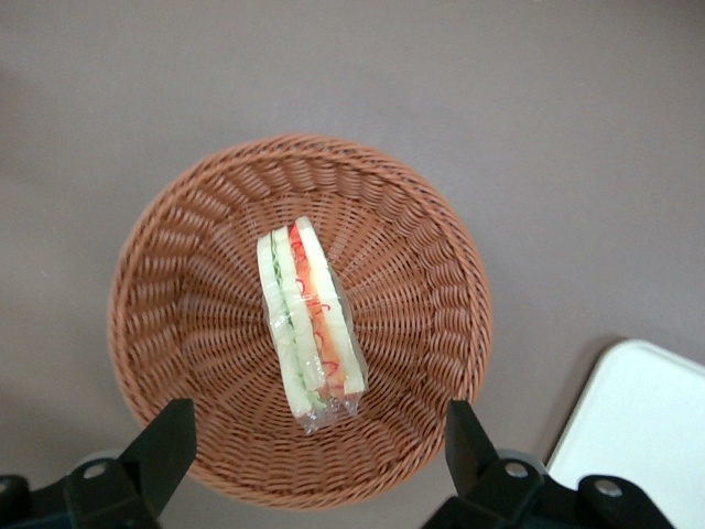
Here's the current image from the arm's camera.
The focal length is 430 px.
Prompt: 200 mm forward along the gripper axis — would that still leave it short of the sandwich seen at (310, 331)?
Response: no

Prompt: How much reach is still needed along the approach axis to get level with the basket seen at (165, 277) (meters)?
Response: approx. 0.19 m

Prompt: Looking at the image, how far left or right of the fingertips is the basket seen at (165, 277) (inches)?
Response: 6 in to the left

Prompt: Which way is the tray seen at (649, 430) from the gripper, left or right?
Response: right

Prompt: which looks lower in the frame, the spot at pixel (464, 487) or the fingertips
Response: the spot at pixel (464, 487)

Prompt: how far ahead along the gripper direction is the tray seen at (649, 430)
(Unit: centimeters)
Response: approx. 22 cm

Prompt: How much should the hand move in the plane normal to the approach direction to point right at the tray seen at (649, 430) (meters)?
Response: 0.29 m to the right, 0.14 m down

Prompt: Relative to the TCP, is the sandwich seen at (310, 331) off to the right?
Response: no

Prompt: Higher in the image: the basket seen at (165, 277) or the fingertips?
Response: the basket seen at (165, 277)

